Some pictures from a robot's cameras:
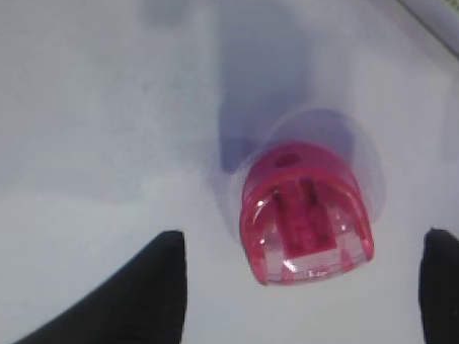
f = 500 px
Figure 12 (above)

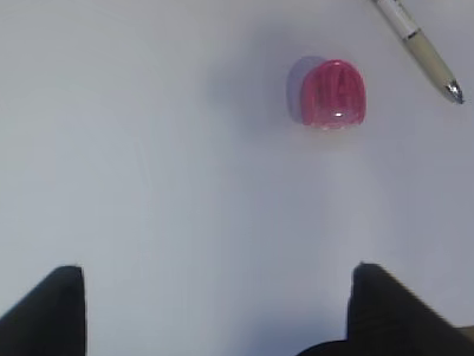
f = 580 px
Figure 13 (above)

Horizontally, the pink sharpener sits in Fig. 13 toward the right.
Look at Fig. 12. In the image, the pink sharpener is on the right.
